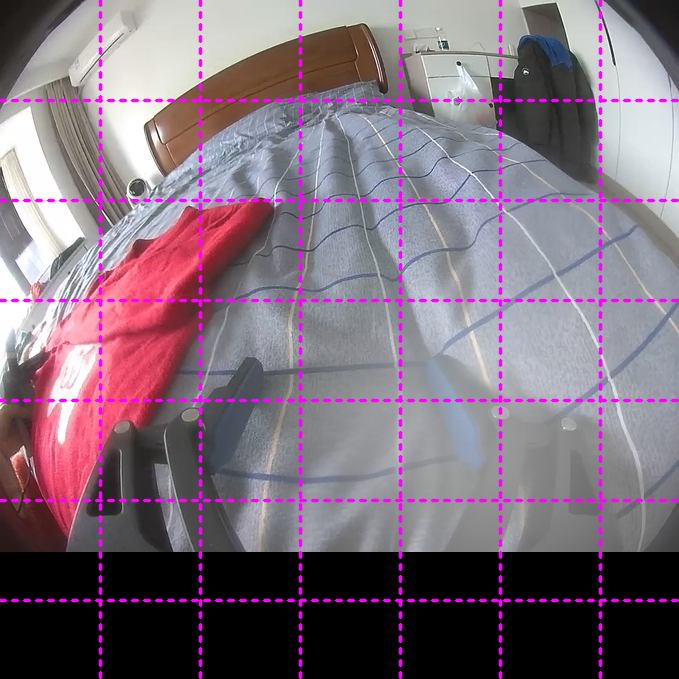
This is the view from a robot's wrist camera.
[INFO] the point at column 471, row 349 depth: 97 mm.
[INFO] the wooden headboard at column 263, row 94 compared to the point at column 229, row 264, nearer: The point at column 229, row 264.
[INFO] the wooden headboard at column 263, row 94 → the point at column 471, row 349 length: 1881 mm.
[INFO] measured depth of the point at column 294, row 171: 336 mm.
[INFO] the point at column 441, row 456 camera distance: 77 mm.
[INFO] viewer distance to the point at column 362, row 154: 297 mm.
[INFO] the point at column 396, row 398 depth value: 96 mm.
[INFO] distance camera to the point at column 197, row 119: 1365 mm.
